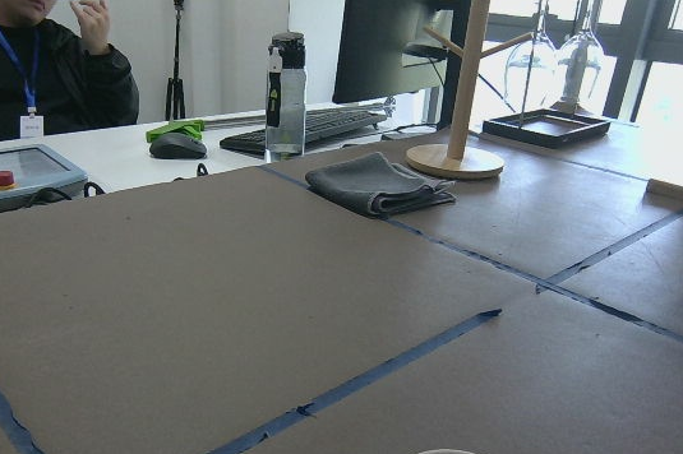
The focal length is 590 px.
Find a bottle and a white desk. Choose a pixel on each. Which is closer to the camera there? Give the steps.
Bottle: at (285, 93), depth ≈ 98.2 cm
White desk: at (144, 163), depth ≈ 109.4 cm
Comparison: 98.2 < 109.4
Closer to the camera: bottle
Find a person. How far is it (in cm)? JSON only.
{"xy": [8, 66], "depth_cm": 146.3}
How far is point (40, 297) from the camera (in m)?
0.435
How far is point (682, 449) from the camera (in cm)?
31.7
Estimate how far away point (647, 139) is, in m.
1.013
